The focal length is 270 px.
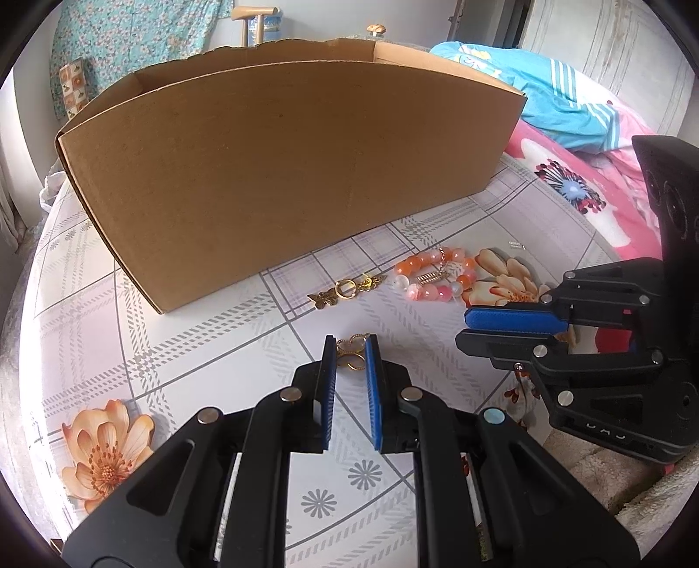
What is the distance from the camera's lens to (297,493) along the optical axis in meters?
0.088

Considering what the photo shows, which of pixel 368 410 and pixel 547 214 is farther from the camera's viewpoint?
pixel 547 214

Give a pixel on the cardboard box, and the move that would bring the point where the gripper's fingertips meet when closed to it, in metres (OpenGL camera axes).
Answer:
(284,174), offset (-0.029, 0.080, 0.021)

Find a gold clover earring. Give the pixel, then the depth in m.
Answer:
(352,354), 0.133 m

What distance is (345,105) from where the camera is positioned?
0.096 meters

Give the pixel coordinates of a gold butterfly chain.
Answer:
(344, 291)

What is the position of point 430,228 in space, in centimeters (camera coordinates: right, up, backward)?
(6.1, 3.8, -19.9)

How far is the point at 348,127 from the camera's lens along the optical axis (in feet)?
0.350

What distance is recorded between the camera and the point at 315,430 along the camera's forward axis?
70 mm

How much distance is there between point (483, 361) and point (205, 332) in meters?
0.157

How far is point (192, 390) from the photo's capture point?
10.8cm

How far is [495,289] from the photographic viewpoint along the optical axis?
17.1 cm

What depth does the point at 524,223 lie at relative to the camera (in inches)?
8.79

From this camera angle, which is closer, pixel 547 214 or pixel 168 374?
pixel 168 374

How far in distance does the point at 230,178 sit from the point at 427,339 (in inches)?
5.00

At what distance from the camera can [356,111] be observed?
10.1 cm

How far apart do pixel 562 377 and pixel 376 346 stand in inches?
3.32

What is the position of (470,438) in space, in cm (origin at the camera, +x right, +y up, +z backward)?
(3.5, -4.7, -6.3)

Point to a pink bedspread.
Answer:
(590,174)

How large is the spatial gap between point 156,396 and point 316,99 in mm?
156

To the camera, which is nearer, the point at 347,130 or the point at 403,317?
the point at 347,130
